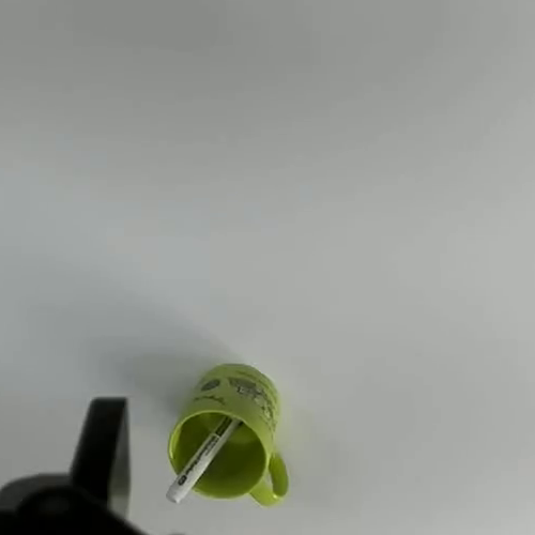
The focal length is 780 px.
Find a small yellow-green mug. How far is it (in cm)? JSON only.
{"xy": [238, 393], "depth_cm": 66.9}
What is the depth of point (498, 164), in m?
0.61
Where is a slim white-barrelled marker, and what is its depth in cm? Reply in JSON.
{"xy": [185, 482], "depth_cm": 65.3}
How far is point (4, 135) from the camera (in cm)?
68.6
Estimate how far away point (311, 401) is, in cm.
71.9
